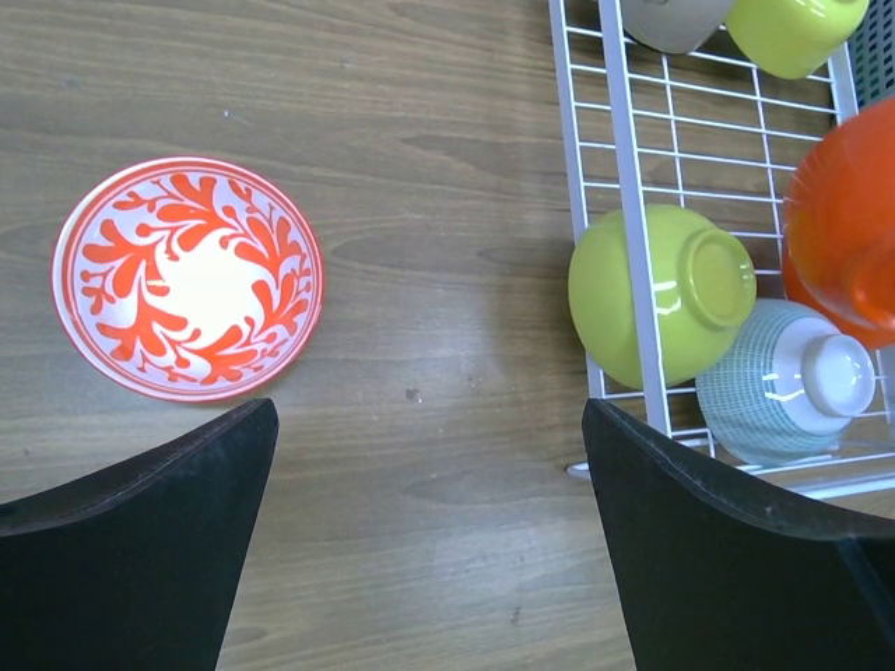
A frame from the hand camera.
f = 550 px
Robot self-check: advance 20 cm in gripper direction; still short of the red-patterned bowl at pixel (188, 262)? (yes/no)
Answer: no
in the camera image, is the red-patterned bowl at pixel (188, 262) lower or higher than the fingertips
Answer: The red-patterned bowl at pixel (188, 262) is higher in the camera image.
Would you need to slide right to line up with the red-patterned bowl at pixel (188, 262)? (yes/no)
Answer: no
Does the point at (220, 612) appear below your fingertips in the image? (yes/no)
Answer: Yes.
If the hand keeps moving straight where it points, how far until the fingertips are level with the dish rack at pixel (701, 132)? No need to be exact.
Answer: 13 in in the pointing direction.
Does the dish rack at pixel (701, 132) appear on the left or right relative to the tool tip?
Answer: That's right.
